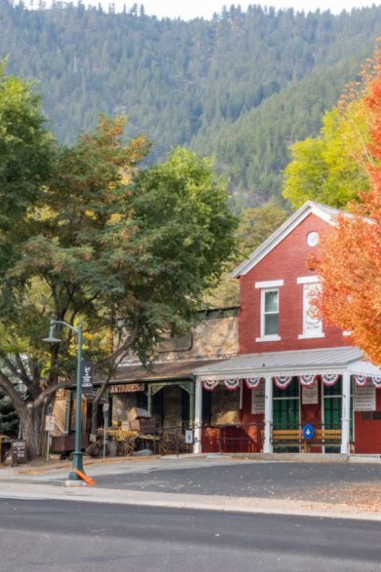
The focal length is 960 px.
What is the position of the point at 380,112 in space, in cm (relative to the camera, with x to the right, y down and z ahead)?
(407, -372, 2068)

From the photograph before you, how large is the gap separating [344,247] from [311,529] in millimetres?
6883

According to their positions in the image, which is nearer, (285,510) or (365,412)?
(285,510)

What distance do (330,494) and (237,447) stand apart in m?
14.5

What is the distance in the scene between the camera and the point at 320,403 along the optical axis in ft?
118

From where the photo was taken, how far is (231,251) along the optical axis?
4463 centimetres

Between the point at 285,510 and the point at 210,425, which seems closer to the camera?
the point at 285,510

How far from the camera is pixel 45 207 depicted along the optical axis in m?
36.8

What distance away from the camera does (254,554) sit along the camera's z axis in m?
12.6

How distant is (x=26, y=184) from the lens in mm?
32341

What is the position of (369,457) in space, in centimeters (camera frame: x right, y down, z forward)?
(597, 571, 3213)

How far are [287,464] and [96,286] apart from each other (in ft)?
27.7

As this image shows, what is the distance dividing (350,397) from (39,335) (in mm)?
11335

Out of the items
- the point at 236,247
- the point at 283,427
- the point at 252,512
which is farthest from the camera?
the point at 236,247

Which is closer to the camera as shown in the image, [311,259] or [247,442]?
[311,259]

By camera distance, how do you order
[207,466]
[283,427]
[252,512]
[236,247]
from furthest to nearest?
1. [236,247]
2. [283,427]
3. [207,466]
4. [252,512]

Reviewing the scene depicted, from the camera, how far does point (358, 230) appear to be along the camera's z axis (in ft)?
68.0

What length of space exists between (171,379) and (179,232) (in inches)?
278

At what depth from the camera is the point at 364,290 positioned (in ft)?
66.1

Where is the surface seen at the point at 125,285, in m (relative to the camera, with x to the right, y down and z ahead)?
(-2.27, -0.03, 33.59)

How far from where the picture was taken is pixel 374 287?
19646 mm

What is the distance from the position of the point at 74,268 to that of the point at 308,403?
10679 mm

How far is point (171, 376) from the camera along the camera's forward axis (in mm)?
38087
